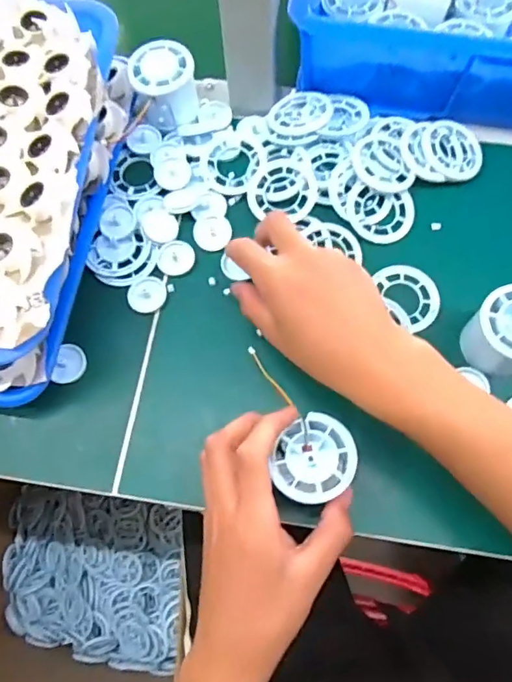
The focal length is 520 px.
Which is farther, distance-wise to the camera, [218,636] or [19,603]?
[19,603]

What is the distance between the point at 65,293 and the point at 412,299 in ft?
0.90

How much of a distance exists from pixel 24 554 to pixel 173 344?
695mm

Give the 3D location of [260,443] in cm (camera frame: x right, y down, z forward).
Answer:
(0.3, 6.2, 31.2)

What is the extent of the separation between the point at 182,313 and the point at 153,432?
0.10 m

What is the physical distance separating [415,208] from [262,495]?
278 millimetres

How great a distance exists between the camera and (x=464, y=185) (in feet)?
1.47

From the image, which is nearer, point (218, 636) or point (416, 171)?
point (218, 636)

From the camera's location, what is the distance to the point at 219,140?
1.520 feet

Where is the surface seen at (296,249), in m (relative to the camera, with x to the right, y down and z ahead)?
(0.026, -0.059, 0.336)

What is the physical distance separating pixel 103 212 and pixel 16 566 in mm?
726

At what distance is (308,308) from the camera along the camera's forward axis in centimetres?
31.7

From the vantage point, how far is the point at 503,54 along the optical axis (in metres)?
0.40

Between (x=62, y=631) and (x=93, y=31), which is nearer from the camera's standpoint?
(x=93, y=31)

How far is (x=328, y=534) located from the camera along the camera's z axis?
0.32m

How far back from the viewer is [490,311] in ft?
1.19

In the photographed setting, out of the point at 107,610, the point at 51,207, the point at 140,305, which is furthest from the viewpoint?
the point at 107,610

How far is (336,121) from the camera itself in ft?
1.51

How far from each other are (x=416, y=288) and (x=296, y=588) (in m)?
0.24

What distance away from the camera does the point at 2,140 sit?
1.293 feet

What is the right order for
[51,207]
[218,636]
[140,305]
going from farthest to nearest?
[140,305] > [51,207] > [218,636]

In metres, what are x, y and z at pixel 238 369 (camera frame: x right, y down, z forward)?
(-0.014, 0.023, 0.413)

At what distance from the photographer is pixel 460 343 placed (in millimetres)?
403
